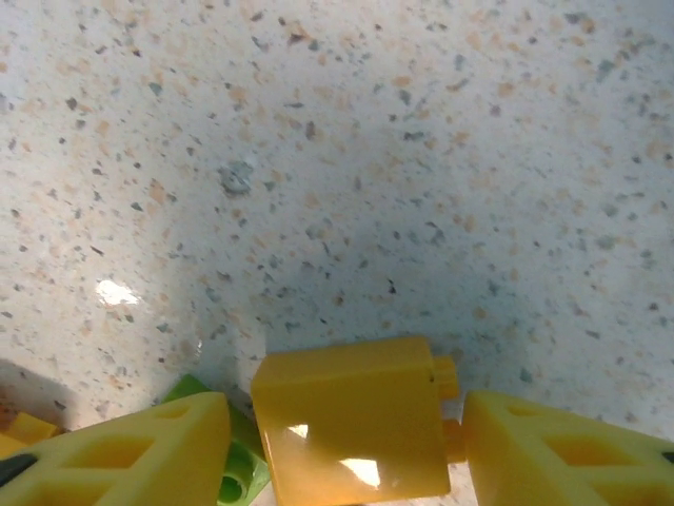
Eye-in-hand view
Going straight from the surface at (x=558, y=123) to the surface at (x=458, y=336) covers 51 millimetres.
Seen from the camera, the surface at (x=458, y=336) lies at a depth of 96 millimetres.
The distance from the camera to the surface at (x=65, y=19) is 88 millimetres.
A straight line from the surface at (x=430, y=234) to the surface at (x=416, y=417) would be 39 millimetres long.
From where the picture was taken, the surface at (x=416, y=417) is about 85 millimetres away.
